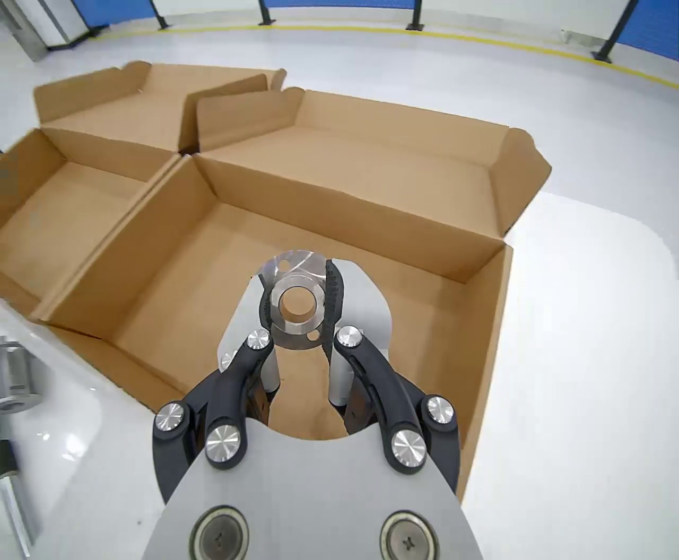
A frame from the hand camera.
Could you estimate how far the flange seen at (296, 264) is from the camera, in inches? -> 4.7 in
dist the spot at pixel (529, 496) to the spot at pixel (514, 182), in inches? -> 10.0 in
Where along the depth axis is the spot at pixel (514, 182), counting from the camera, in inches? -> 8.7 in
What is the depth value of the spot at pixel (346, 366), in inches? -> 3.4 in
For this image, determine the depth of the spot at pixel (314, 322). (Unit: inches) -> 4.6 in
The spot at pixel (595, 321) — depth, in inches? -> 8.7 in
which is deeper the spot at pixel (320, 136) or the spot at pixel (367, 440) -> the spot at pixel (320, 136)
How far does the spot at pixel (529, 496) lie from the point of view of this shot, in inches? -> 6.6 in
